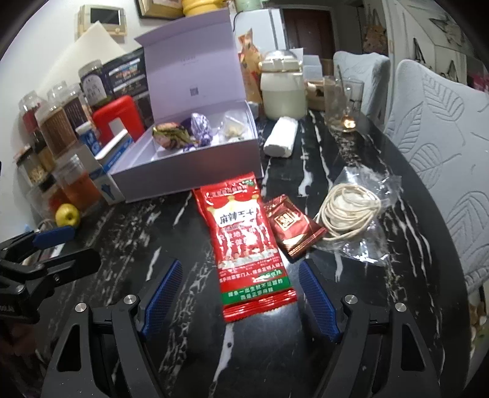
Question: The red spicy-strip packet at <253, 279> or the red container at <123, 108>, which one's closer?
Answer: The red spicy-strip packet is nearer the lens.

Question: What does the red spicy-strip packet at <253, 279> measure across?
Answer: Best guess: 2.1 in.

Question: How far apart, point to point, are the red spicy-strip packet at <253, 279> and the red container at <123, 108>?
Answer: Approximately 15.0 in.

